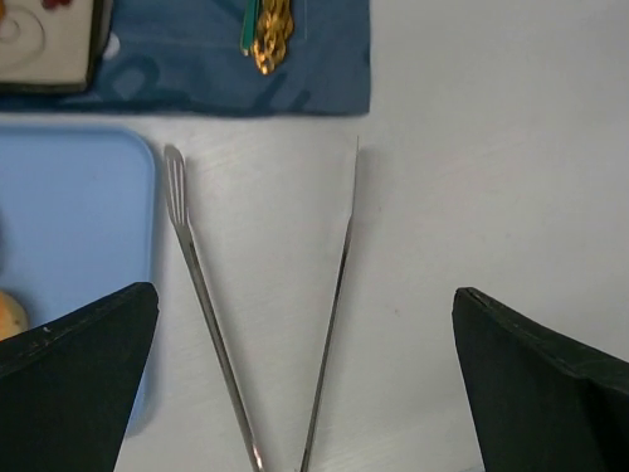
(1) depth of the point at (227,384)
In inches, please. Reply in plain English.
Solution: The distance between the lens and the point at (227,384) is 13.6 inches.
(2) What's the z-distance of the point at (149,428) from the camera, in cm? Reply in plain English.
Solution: The distance between the lens and the point at (149,428) is 34.6 centimetres.
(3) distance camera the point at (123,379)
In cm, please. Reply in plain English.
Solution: Relative to the camera, the point at (123,379) sits at a depth of 12.9 centimetres.
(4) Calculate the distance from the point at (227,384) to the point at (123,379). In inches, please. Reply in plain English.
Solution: The real-world distance between the point at (227,384) and the point at (123,379) is approximately 8.9 inches.
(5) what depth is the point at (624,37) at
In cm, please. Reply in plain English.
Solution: The estimated depth of the point at (624,37) from the camera is 35.3 centimetres.
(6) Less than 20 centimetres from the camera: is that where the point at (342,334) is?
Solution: no
